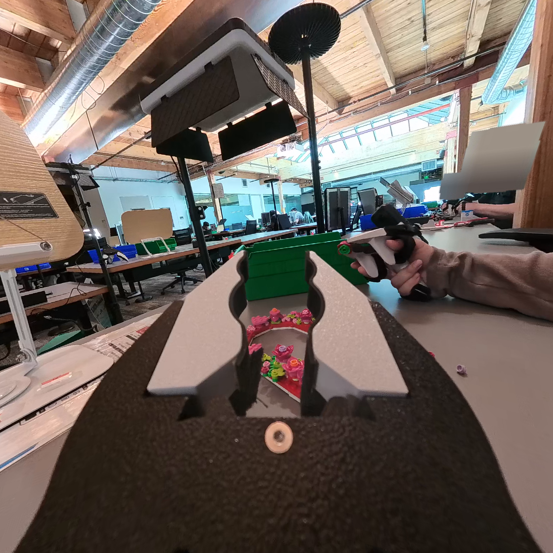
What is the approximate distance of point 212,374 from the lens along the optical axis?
6.6cm

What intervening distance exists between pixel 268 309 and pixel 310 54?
5.748 feet

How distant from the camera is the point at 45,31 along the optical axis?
2333 mm

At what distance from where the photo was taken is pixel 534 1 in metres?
2.504

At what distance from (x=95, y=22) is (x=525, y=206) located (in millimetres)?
3398

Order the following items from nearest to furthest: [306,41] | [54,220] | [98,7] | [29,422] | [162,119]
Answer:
1. [29,422]
2. [54,220]
3. [162,119]
4. [306,41]
5. [98,7]

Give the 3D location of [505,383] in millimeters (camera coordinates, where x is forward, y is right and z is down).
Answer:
(197, 194, 91)

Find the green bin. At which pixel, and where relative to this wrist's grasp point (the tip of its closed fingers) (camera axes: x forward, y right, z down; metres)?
(278, 269), offset (0.320, 0.004, 0.001)

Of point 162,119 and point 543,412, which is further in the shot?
point 162,119

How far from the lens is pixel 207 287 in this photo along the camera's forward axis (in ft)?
0.330

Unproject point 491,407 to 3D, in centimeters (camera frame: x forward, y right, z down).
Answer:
(17.7, 16.4, 10.0)

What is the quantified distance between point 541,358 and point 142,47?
378.3 cm

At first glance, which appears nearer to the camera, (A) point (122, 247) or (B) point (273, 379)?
(B) point (273, 379)

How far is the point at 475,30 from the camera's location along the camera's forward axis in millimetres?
3424

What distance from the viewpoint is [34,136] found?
3.605 metres

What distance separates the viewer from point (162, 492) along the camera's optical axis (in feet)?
0.138

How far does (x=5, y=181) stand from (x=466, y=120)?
6644mm

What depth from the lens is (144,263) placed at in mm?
1526
